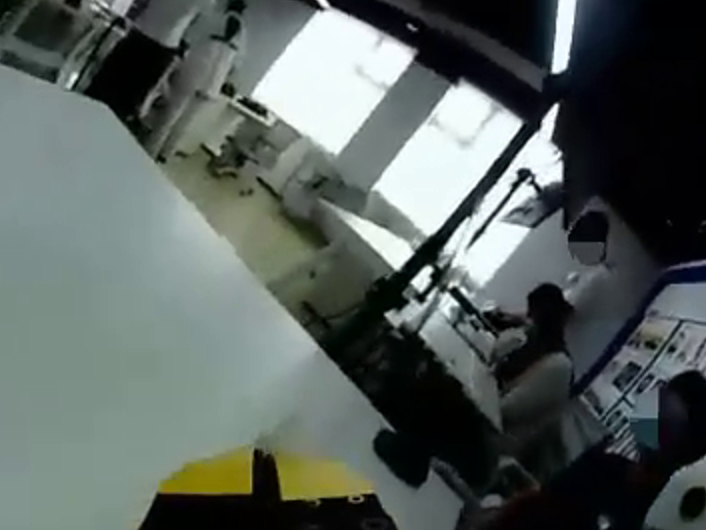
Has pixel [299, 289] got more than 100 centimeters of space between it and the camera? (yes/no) Yes
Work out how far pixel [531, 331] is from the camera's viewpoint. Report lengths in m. 1.715 meters
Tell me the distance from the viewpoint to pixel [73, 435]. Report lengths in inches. 9.4 inches
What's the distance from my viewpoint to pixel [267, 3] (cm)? 544.7 centimeters
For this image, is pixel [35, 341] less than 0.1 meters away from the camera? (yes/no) No
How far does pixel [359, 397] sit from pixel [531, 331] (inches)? 52.1 inches
